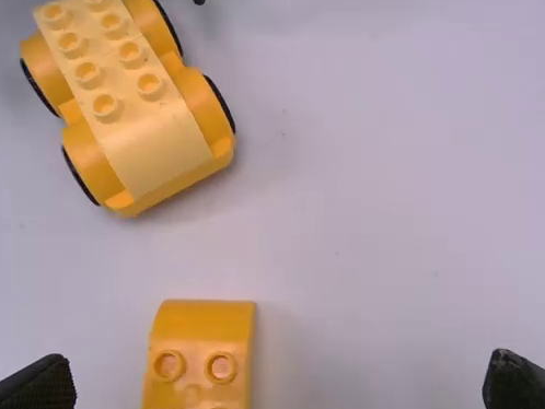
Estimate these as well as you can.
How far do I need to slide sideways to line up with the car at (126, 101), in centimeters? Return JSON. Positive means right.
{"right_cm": -5.1}
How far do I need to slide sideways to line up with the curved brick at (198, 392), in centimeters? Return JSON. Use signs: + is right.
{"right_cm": -2.3}
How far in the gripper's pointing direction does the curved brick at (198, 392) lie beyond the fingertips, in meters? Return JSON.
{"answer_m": 0.020}
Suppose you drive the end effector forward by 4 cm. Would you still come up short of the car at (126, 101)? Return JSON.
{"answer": true}
